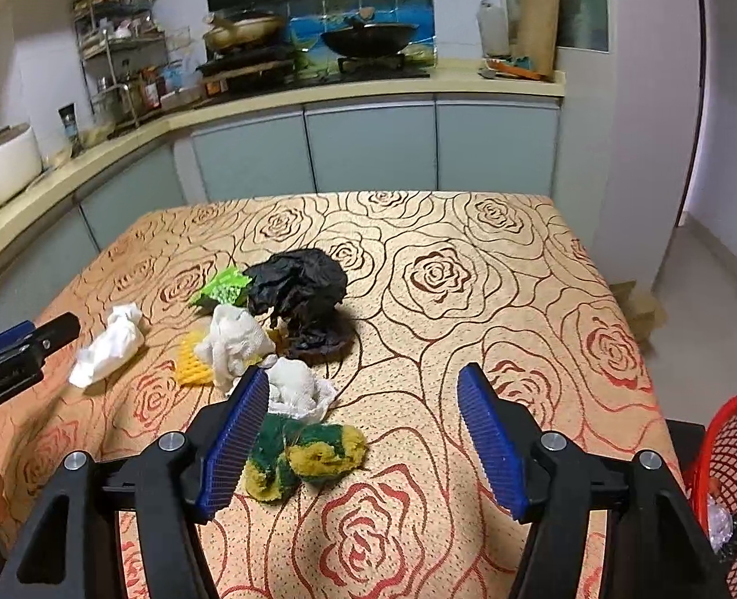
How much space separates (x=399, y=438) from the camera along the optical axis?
0.655 ft

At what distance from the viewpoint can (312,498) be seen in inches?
6.81

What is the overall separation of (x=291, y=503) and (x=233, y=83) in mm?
1247

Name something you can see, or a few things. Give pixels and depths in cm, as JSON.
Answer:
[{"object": "black bag", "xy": [301, 290], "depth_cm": 22.9}, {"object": "white wad", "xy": [301, 385], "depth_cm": 20.8}, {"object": "green-and-yellow sponge", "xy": [307, 453], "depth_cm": 16.4}]

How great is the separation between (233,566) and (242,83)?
1.265 meters

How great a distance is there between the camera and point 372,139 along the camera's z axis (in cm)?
92.5

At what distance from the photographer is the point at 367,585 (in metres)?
0.133

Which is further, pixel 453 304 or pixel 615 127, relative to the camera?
pixel 615 127

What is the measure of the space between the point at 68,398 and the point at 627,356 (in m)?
0.465

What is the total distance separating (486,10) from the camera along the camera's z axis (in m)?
1.008

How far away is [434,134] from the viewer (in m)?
0.907

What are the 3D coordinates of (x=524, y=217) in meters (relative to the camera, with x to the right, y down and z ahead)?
(0.187, -0.097, 0.390)

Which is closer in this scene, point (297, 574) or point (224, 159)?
point (297, 574)

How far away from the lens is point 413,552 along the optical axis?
0.145 metres

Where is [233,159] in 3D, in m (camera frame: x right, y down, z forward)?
(-0.405, -0.417, 0.962)

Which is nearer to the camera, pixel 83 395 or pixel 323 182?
pixel 83 395

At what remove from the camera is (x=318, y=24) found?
3.659ft

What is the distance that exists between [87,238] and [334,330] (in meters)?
0.705
